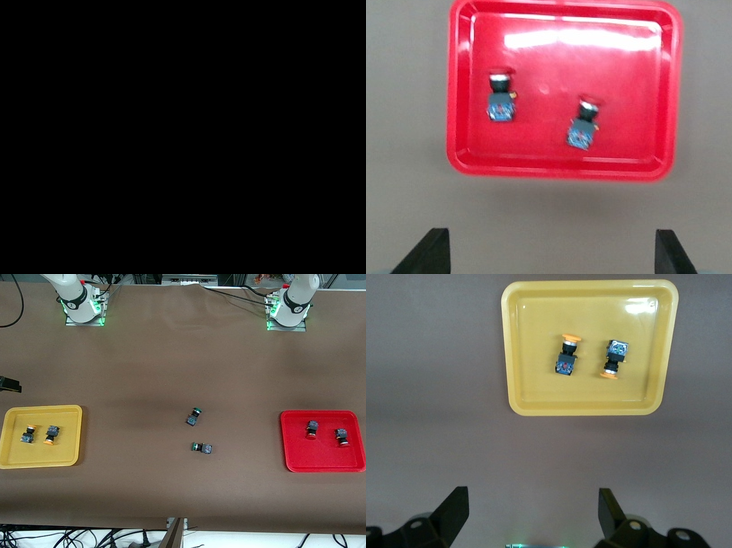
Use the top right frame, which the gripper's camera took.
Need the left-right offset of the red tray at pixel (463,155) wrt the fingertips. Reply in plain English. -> My estimate is 0.157 m to the left.
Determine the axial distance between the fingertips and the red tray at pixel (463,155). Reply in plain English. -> Looks like 0.349 m.
